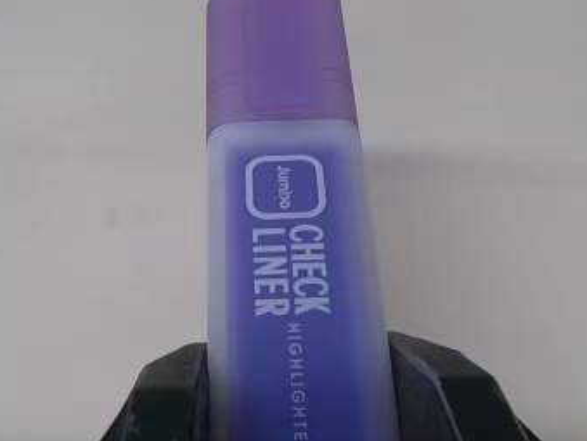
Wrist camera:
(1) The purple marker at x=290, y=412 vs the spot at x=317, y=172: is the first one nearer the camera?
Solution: yes
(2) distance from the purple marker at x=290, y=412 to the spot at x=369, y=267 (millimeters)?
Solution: roughly 26 mm
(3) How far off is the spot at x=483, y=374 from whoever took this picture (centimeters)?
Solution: The depth is 7.6 cm.
